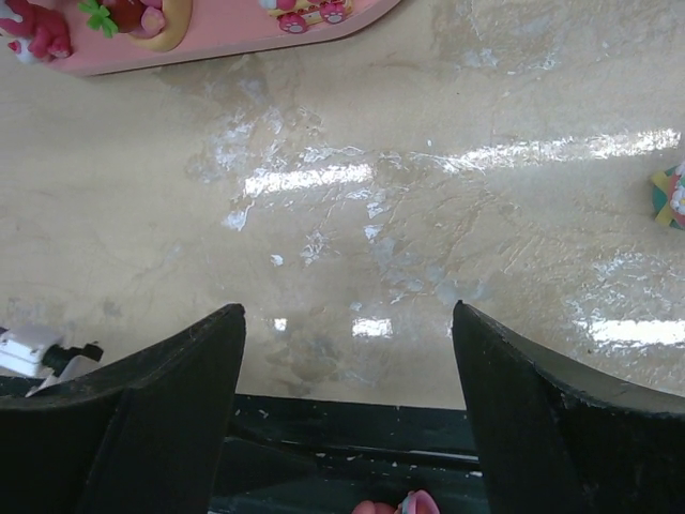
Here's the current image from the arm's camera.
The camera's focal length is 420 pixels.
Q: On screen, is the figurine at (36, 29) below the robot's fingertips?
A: no
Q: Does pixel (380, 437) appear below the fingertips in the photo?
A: yes
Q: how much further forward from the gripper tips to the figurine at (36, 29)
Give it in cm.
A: ~25.6 cm
